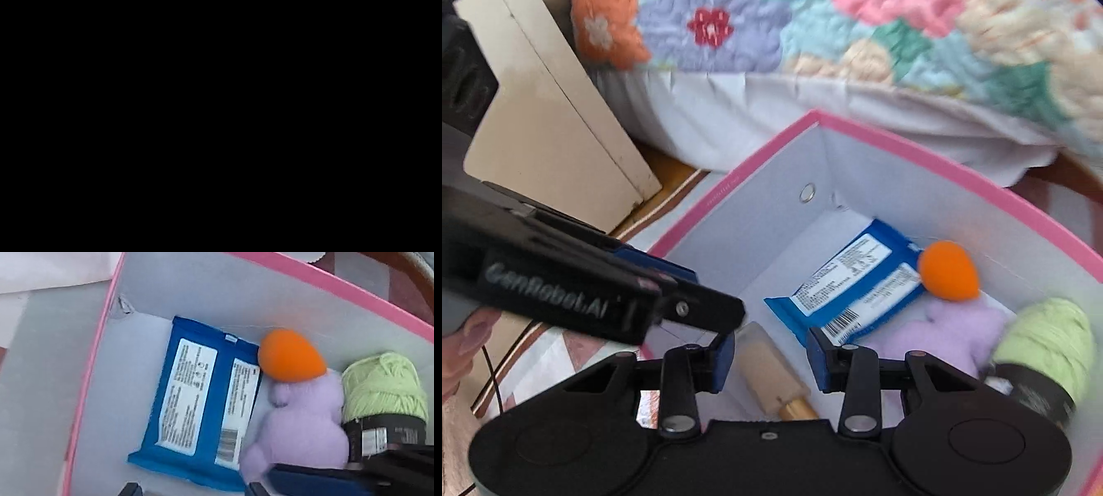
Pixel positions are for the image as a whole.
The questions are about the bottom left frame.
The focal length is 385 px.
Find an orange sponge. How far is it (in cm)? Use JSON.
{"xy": [289, 356], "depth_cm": 27.6}
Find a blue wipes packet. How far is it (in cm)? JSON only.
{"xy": [201, 405], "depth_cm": 26.8}
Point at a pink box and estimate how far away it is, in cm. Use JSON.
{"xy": [289, 263], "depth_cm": 22.7}
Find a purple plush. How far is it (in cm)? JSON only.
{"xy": [305, 430], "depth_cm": 27.7}
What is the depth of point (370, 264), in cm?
31.1
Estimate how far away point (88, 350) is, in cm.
28.1
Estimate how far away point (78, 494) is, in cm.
23.9
